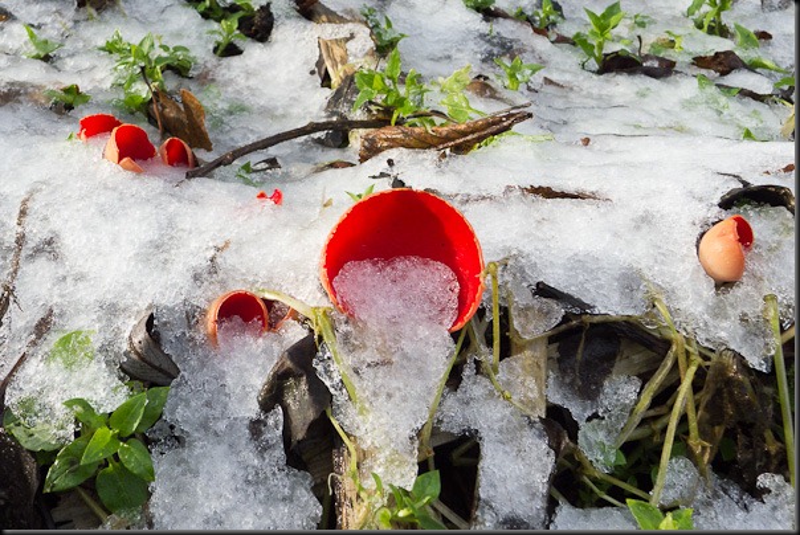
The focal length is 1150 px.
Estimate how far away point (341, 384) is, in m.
0.28
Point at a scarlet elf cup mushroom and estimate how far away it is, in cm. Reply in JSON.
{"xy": [405, 240], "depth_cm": 29.9}
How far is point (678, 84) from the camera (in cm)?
44.7
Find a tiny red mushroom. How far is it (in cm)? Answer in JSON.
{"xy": [726, 249], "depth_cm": 29.6}
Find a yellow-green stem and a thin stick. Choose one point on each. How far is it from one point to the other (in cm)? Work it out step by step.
Yellow-green stem: at (782, 384), depth ≈ 28.8 cm
Thin stick: at (284, 138), depth ≈ 37.5 cm
Offset in the image plane ≈ 15.1 cm
Depth offset = 37.5 - 28.8 = 8.7 cm
Total distance = sqrt(offset in the image plane^2 + depth offset^2) = sqrt(15.1^2 + 8.7^2) = 17.4 cm
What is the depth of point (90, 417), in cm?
27.5
